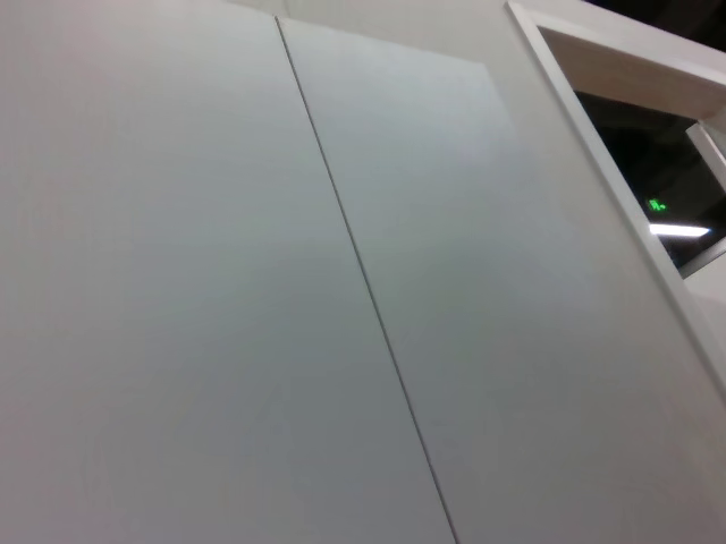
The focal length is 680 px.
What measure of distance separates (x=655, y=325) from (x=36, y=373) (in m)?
0.937

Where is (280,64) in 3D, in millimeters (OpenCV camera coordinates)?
(-121, -282, 926)

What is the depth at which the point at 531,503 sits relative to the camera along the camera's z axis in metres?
0.784

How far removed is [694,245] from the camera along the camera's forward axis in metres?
4.920

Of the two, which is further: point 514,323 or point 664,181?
point 664,181

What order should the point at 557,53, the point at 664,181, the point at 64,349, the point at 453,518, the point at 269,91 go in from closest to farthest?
the point at 64,349 → the point at 453,518 → the point at 269,91 → the point at 557,53 → the point at 664,181

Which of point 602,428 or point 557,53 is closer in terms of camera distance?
point 602,428

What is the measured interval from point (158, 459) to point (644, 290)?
0.888 metres

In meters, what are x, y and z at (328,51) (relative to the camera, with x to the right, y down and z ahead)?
(-0.062, -0.324, 1.005)

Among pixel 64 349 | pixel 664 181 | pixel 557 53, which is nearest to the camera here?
pixel 64 349

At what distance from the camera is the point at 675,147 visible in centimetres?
521.9

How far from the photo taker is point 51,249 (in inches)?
24.18

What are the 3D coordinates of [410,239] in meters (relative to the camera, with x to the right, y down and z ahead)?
(0.051, -0.044, 0.894)

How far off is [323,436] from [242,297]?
0.162 metres

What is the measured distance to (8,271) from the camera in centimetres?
58.5

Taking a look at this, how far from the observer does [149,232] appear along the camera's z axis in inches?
26.67

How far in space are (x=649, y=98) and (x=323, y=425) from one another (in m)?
1.665

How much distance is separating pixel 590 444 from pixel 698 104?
158.2cm

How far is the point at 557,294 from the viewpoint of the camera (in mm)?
1026

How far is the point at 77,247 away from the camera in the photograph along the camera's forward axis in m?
0.628

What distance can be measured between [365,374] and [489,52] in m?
0.807

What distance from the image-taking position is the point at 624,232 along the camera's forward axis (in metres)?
1.241

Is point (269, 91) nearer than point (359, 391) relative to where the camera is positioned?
No
